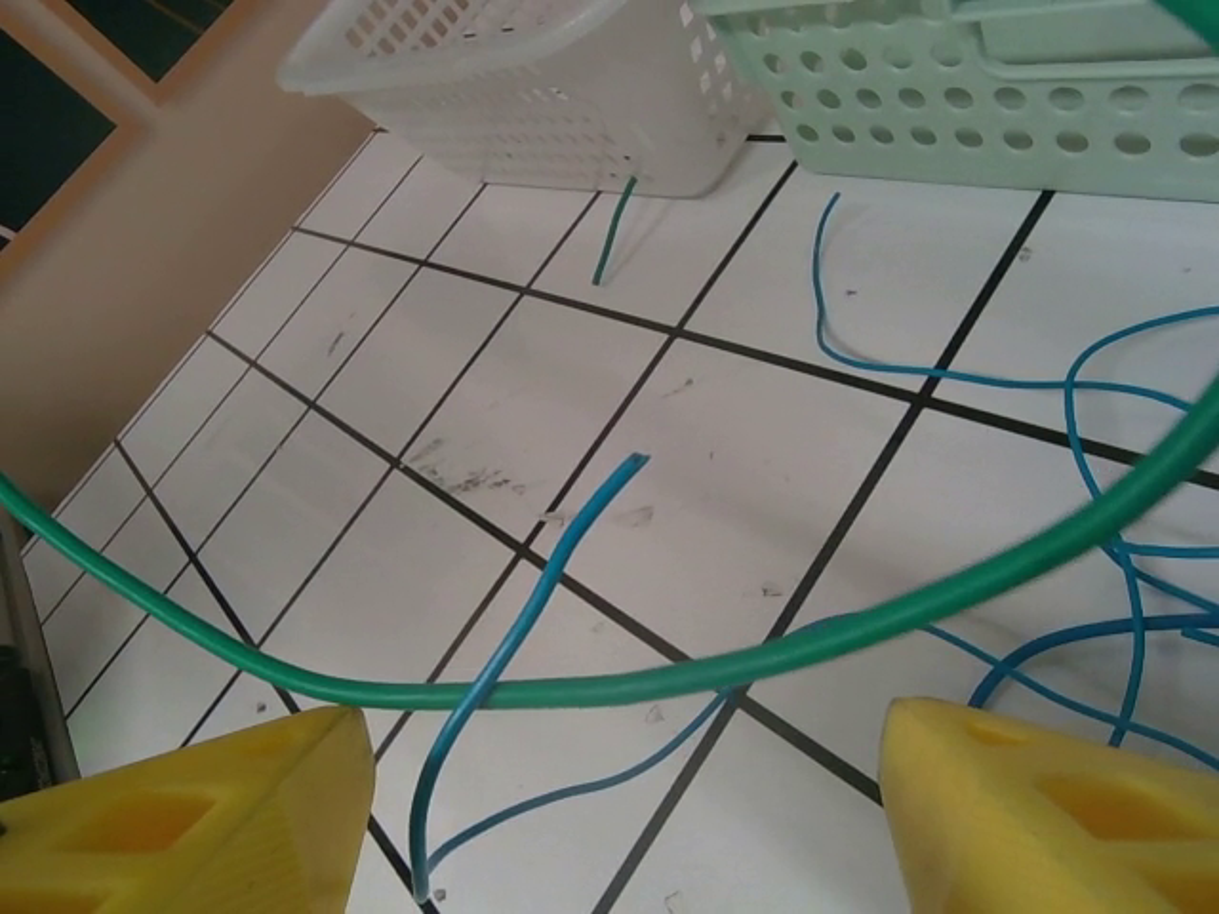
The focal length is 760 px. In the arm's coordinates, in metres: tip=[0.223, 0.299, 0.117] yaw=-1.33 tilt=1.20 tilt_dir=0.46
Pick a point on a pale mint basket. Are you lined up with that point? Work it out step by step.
Pale mint basket: pixel (1090, 96)
Where the gripper would land if lowered straight down: (865, 877)
Gap right in the image ~ 0.107 m
Gap up in the image ~ 0.159 m
Image right, in the arm's axes = (cos(yaw), sin(yaw)) = (cos(-1.33), sin(-1.33)) = (0.238, -0.971)
Image up, in the arm's axes = (-sin(yaw), cos(yaw)) = (0.971, 0.238)
Move = gap right * image right + gap up * image up = 0.107 * (0.238, -0.971) + 0.159 * (0.971, 0.238) = (0.180, -0.066) m
Goal = tip + move = (0.223, 0.299) + (0.180, -0.066) = (0.403, 0.233) m
Length of the move = sqrt(0.180**2 + (-0.066)**2) = 0.192 m
Lined up (within 0.02 m)? 0.192 >= 0.02, so no
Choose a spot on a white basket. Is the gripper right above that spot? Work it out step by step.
White basket: pixel (547, 94)
Where the gripper would land if lowered straight down: (865, 877)
Gap right in the image ~ -0.035 m
Gap up in the image ~ 0.239 m
Image right, in the arm's axes = (cos(yaw), sin(yaw)) = (cos(-1.33), sin(-1.33)) = (0.238, -0.971)
Image up, in the arm's axes = (-sin(yaw), cos(yaw)) = (0.971, 0.238)
Move = gap right * image right + gap up * image up = -0.035 * (0.238, -0.971) + 0.239 * (0.971, 0.238) = (0.224, 0.091) m
Goal = tip + move = (0.223, 0.299) + (0.224, 0.091) = (0.447, 0.390) m
Length of the move = sqrt(0.224**2 + 0.091**2) = 0.242 m
Lined up (within 0.02 m)? 0.242 >= 0.02, so no
